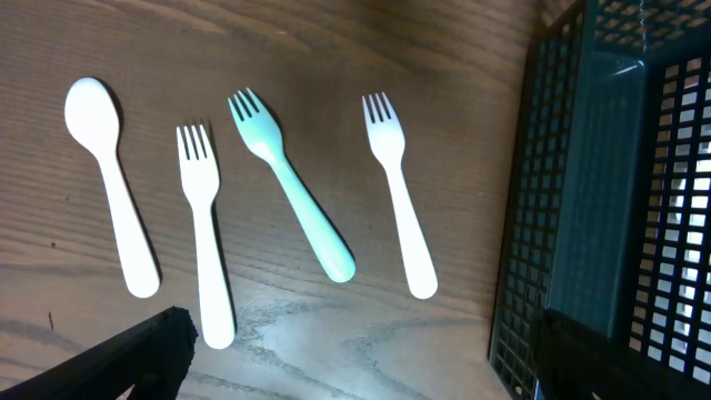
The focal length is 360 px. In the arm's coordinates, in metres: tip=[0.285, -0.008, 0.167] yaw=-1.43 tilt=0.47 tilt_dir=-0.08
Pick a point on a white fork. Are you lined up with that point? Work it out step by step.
White fork: at (198, 162)
Going straight down, the gripper lands at: (331, 245)
Offset right in the picture ≈ -0.097 m
Offset up in the picture ≈ 0.060 m
Picture right, in the arm's axes = (cos(yaw), sin(yaw)) = (cos(-1.43), sin(-1.43)) = (0.140, -0.990)
Picture up, in the arm's axes = (-sin(yaw), cos(yaw)) = (0.990, 0.140)
Move = offset right × picture right + offset up × picture up = -0.097 × (0.140, -0.990) + 0.060 × (0.990, 0.140) = (0.046, 0.104) m
New position = tip + move = (0.285, -0.008) + (0.046, 0.104) = (0.331, 0.096) m
Length of the move = √(0.046² + 0.104²) = 0.114 m
Lined up (within 0.02 m)? 0.114 ≥ 0.02, so no
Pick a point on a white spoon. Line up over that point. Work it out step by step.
White spoon: at (90, 110)
Going straight down, the gripper lands at: (331, 245)
Offset right in the picture ≈ -0.169 m
Offset up in the picture ≈ 0.096 m
Picture right, in the arm's axes = (cos(yaw), sin(yaw)) = (cos(-1.43), sin(-1.43)) = (0.140, -0.990)
Picture up, in the arm's axes = (-sin(yaw), cos(yaw)) = (0.990, 0.140)
Move = offset right × picture right + offset up × picture up = -0.169 × (0.140, -0.990) + 0.096 × (0.990, 0.140) = (0.071, 0.181) m
New position = tip + move = (0.285, -0.008) + (0.071, 0.181) = (0.356, 0.173) m
Length of the move = √(0.071² + 0.181²) = 0.194 m
Lined up already (within 0.02 m)? 0.194 ≥ 0.02, so no
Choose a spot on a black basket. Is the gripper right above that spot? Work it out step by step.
Black basket: at (606, 248)
Going straight down, the gripper lands at: (331, 245)
Offset right in the picture ≈ 0.220 m
Offset up in the picture ≈ -0.004 m
Picture right, in the arm's axes = (cos(yaw), sin(yaw)) = (cos(-1.43), sin(-1.43)) = (0.140, -0.990)
Picture up, in the arm's axes = (-sin(yaw), cos(yaw)) = (0.990, 0.140)
Move = offset right × picture right + offset up × picture up = 0.220 × (0.140, -0.990) + (-0.004) × (0.990, 0.140) = (0.027, -0.218) m
New position = tip + move = (0.285, -0.008) + (0.027, -0.218) = (0.312, -0.226) m
Length of the move = √(0.027² + (-0.218)²) = 0.220 m
Lined up (within 0.02 m)? 0.220 ≥ 0.02, so no
